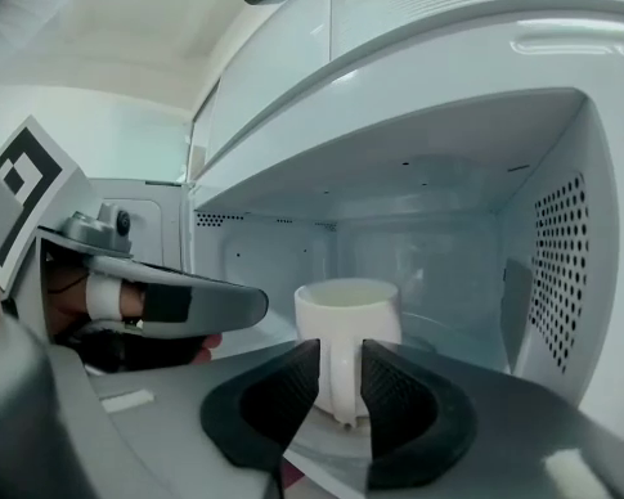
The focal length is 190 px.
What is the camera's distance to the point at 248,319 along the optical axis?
128 mm

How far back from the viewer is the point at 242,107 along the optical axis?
937 millimetres

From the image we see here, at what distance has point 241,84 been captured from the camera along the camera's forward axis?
3.286 ft

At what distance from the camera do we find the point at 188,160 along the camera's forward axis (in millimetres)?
2233

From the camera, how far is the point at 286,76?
623 millimetres

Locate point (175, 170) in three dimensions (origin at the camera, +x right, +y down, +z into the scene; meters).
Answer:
(-1.737, -0.968, 2.163)

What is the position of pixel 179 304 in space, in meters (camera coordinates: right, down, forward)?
(-0.071, 0.029, 0.095)

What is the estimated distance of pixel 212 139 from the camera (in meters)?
1.357

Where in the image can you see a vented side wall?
(559, 269)

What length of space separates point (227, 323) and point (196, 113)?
3.009 m

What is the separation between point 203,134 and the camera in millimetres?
2118

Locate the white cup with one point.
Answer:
[346,310]

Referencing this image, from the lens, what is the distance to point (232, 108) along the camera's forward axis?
1069 mm
